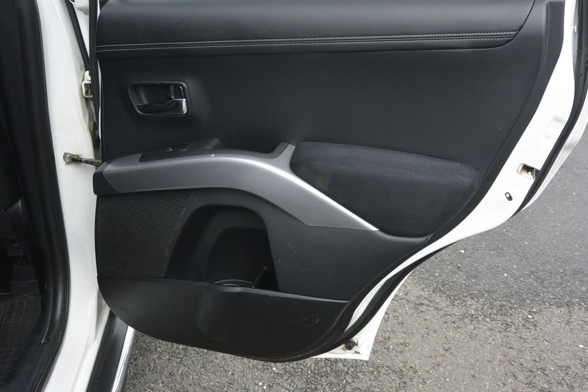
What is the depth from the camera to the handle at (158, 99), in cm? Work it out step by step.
Opposite edges: (129, 99), (188, 99)
Actual size across the view ≈ 10.8 cm
Apparent size = 188 - 129 = 59 px
Focal length ≈ 530 px
Depth = focal length * actual size / apparent size = 530 * 10.8 / 59 = 97.0 cm
